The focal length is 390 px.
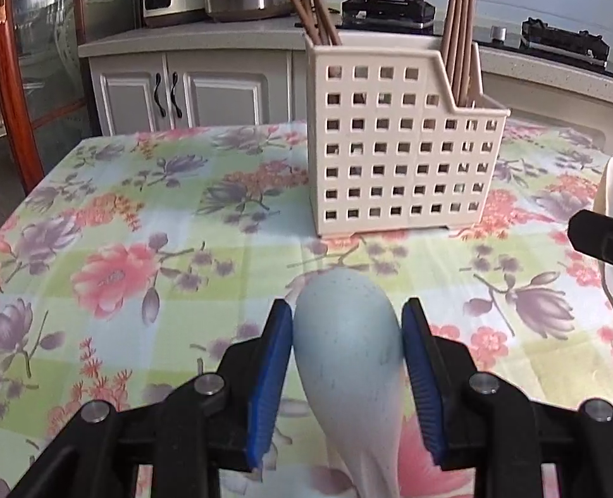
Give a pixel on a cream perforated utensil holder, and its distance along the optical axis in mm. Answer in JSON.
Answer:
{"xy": [393, 152], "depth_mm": 262}

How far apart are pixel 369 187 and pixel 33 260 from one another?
0.983 ft

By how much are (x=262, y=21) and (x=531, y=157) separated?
32.90 inches

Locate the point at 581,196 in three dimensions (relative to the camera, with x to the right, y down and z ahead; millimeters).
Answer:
(308, -54, 357)

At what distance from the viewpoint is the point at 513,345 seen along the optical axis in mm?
215

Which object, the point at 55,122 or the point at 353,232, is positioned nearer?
the point at 353,232

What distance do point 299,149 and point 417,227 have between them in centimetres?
19.3

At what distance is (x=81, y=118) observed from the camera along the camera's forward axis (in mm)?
1275

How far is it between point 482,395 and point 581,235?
112 millimetres

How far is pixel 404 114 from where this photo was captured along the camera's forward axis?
244mm

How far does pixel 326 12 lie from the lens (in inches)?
10.30

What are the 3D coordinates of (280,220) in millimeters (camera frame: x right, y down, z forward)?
(-22, -24, 330)

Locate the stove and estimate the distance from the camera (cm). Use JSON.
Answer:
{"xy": [388, 14], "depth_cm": 80.8}

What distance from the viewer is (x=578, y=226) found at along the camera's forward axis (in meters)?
0.137

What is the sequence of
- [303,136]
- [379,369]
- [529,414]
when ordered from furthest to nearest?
[303,136] > [379,369] > [529,414]

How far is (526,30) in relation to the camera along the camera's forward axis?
74.6 cm

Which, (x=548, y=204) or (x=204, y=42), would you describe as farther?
(x=204, y=42)

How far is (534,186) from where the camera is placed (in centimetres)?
37.5

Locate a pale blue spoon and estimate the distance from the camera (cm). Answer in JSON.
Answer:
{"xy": [349, 349], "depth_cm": 11.4}

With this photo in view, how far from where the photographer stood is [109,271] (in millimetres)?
281

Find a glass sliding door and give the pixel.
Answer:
[52,8]
